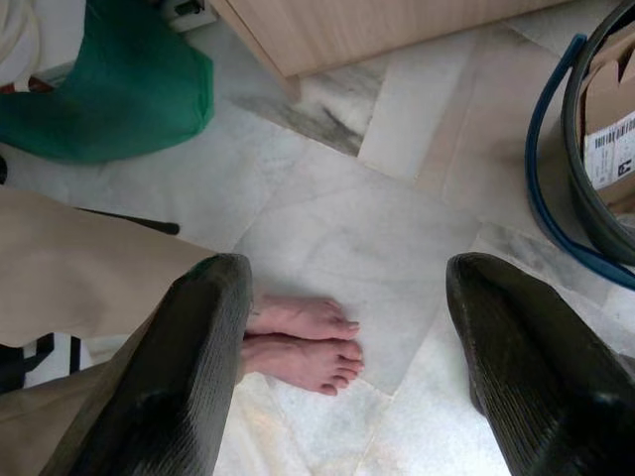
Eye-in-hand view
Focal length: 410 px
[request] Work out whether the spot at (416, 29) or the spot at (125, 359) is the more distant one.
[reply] the spot at (416, 29)
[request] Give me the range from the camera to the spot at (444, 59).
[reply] 69.8 centimeters
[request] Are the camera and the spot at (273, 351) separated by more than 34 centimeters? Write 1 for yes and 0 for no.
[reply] 1
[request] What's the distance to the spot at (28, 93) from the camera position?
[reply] 60.4 centimeters
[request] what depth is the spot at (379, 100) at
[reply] 71.9 centimeters
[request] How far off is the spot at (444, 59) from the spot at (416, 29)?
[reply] 12.3 centimeters
